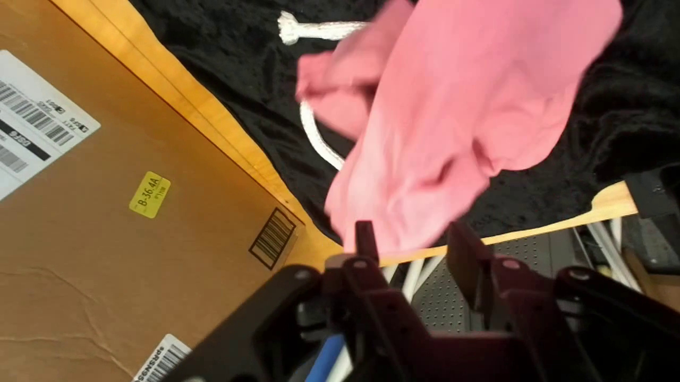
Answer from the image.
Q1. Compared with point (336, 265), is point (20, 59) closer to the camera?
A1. No

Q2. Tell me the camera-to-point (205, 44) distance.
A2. 382 millimeters

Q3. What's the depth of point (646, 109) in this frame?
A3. 285 millimeters

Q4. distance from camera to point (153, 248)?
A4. 381 millimeters

